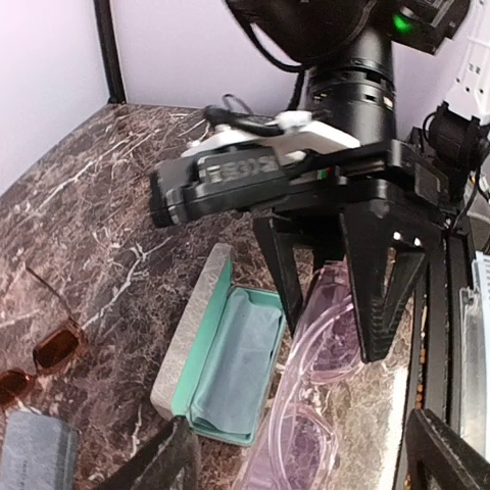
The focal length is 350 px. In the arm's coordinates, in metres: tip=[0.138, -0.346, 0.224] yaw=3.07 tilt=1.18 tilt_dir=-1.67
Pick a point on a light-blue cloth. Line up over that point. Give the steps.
Light-blue cloth: at (228, 398)
Going straight down, the gripper lands at: (296, 463)
Error right in the image ≈ -0.056 m
Error up in the image ≈ 0.078 m
Image right, in the arm's axes = (cos(yaw), sin(yaw)) = (cos(3.07), sin(3.07)) = (-0.997, 0.072)
Image up, in the arm's axes = (-sin(yaw), cos(yaw)) = (-0.072, -0.997)
Move = error right × image right + error up × image up = -0.056 × (-0.997, 0.072) + 0.078 × (-0.072, -0.997) = (0.050, -0.082) m
New position = tip + move = (0.138, -0.346) + (0.050, -0.082) = (0.188, -0.428) m
Distance to move = √(0.050² + (-0.082)²) = 0.096 m
Lined up already (within 0.02 m)? 0.096 ≥ 0.02, so no
